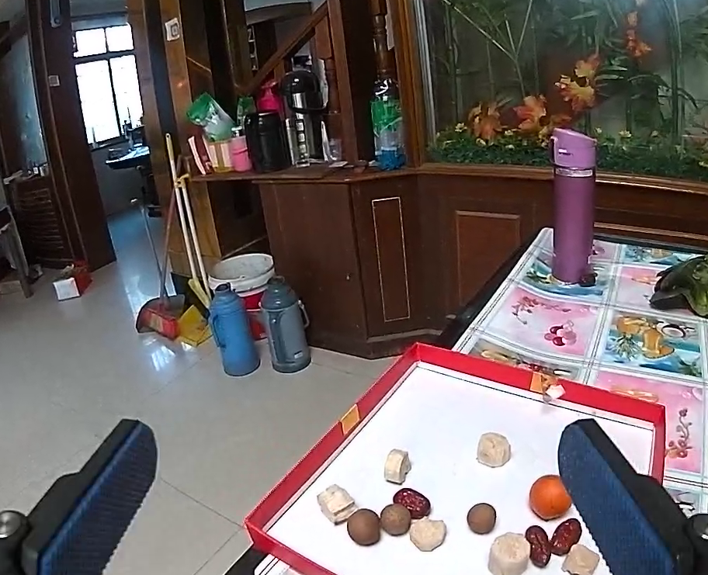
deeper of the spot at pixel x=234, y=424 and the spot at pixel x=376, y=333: the spot at pixel x=376, y=333
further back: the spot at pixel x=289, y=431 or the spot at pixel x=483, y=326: the spot at pixel x=289, y=431
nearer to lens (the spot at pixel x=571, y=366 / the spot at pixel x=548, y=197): the spot at pixel x=571, y=366
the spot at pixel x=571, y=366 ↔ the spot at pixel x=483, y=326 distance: 0.12 meters
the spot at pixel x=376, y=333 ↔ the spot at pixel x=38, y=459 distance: 1.37 meters
